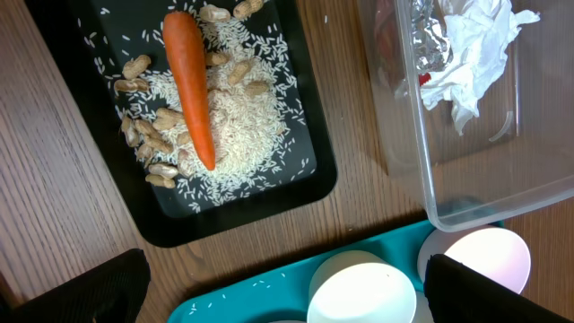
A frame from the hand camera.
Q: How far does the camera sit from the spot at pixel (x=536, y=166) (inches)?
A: ~11.6 inches
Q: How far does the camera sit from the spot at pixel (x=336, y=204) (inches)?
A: ~12.7 inches
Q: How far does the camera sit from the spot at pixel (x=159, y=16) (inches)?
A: ~9.7 inches
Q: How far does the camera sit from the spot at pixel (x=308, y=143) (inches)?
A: ~11.7 inches
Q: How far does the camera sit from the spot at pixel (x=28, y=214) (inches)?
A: ~11.0 inches
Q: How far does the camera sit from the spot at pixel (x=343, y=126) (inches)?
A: ~11.8 inches
